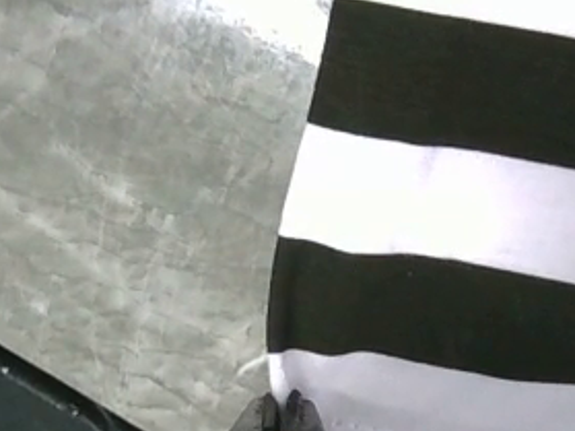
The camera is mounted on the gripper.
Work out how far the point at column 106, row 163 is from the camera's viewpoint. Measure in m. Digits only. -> 0.171
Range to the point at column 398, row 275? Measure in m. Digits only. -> 0.156
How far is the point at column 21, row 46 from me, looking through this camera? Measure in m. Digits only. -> 0.167
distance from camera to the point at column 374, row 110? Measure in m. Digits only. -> 0.150
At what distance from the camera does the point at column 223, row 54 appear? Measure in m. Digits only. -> 0.156
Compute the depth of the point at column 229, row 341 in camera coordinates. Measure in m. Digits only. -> 0.177
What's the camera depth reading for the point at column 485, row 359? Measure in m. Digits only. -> 0.156
